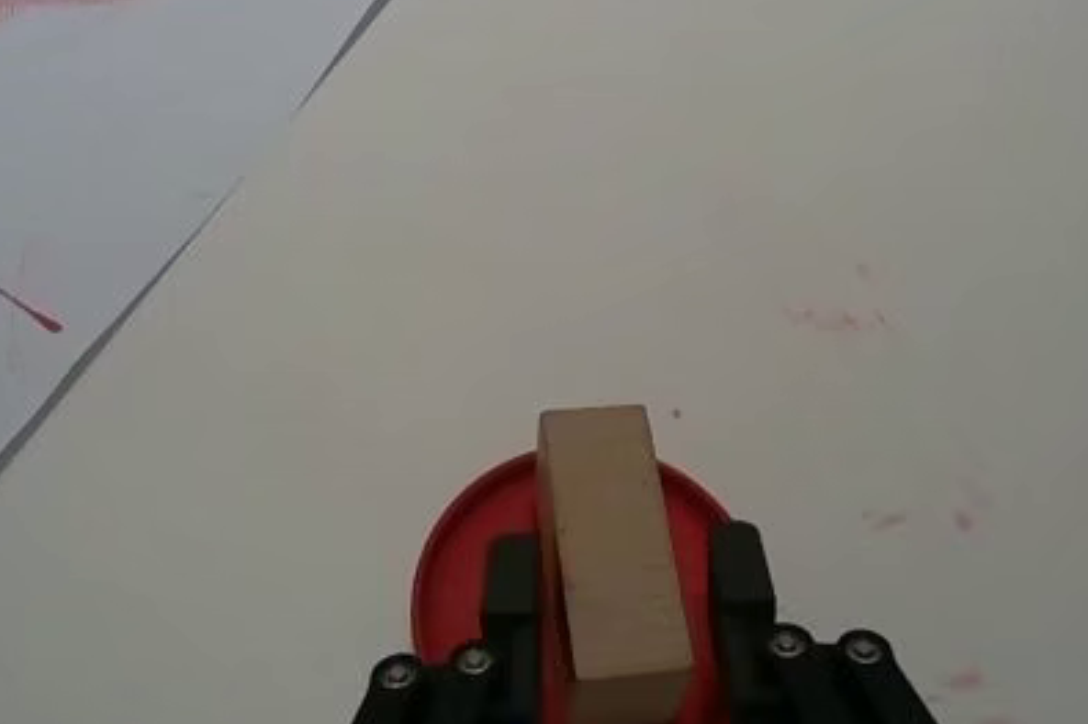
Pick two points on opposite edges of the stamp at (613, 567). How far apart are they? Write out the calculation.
Physical size ≈ 1.7 cm
Endpoints: (557, 575), (672, 560)
Apparent size = √((672 − 557)² + (575 − 560)²) = 116 px
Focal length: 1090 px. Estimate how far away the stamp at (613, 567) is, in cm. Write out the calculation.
Depth = focal length × physical size ÷ apparent size = 1090 × 1.7 ÷ 116 = 16.0 cm
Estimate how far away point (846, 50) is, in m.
0.319
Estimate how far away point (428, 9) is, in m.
0.311
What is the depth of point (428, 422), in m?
0.224
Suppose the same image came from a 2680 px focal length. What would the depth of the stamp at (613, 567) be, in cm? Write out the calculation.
Depth = focal length × physical size ÷ apparent size = 2680 × 1.7 ÷ 116 = 39.3 cm
